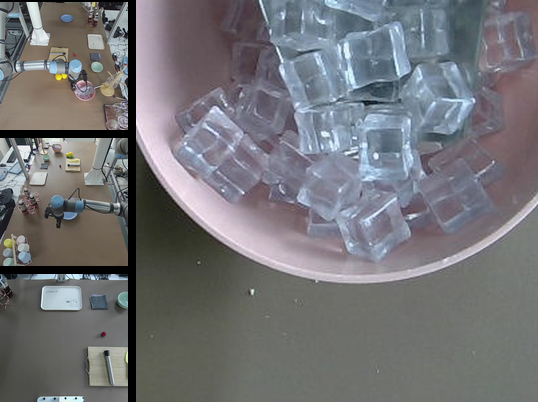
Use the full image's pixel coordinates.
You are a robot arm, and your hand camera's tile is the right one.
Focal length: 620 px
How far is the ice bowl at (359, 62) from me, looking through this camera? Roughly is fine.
Around 26 centimeters
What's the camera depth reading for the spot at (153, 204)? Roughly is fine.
Around 35 centimeters
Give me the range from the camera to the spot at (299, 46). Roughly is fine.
Around 27 centimeters
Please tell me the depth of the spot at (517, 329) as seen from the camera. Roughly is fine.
Around 37 centimeters
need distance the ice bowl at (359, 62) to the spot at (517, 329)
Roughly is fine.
Around 19 centimeters
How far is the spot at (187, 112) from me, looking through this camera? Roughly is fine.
Around 30 centimeters
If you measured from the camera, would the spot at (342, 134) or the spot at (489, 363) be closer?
The spot at (342, 134)
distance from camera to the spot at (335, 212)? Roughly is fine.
Around 28 centimeters
